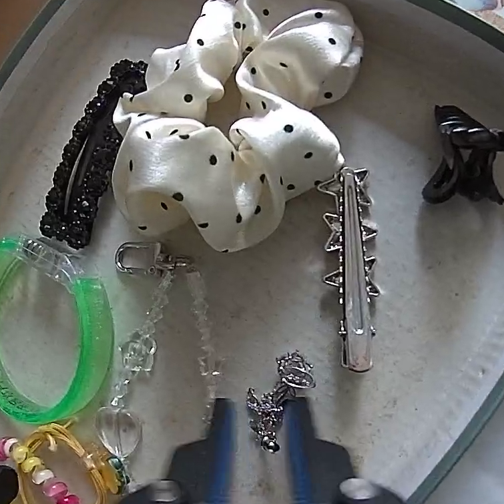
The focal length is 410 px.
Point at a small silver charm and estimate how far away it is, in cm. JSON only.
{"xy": [274, 394], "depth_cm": 13.0}
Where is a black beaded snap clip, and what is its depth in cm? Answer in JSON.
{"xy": [87, 153], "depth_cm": 13.9}
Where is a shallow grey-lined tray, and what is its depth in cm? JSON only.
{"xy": [500, 308], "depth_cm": 11.4}
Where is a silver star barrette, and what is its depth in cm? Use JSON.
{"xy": [350, 280], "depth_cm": 11.8}
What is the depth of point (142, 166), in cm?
8.2
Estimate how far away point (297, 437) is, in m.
0.104
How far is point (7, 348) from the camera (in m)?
0.159
